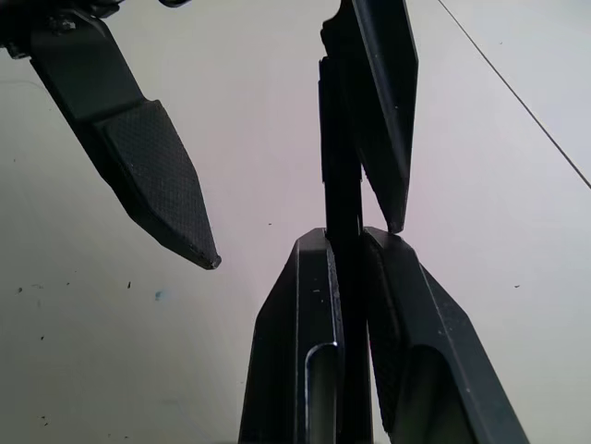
> From the camera's point of view, how much farther is the spot at 528,269 than the spot at 375,98? Reply in plain English.
The additional distance from the camera to the spot at 528,269, beyond the spot at 375,98, is 7.0 centimetres.
> What's the camera depth reading for the marker at 341,166? Reply in plain English.
The marker at 341,166 lies at roughly 8.7 centimetres from the camera.
> Depth check: which is nearer the camera, the spot at 333,326 or the spot at 97,159? Reply in plain English.
From the camera's viewpoint, the closer of the spot at 333,326 and the spot at 97,159 is the spot at 333,326.
> Which is more close to camera, the spot at 291,268 or the spot at 47,422? Reply in plain English.
Depth-wise, of the spot at 291,268 and the spot at 47,422, the nearer is the spot at 291,268.
